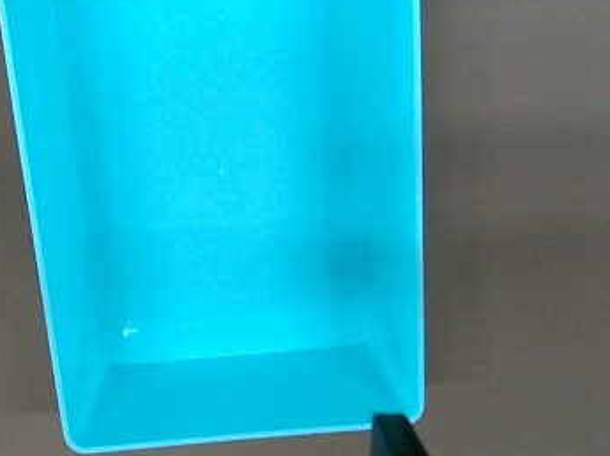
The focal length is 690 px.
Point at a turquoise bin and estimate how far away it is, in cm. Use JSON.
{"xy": [214, 89], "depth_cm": 43.9}
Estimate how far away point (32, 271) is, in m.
0.466
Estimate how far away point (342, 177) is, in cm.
45.4
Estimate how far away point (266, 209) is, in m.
0.459
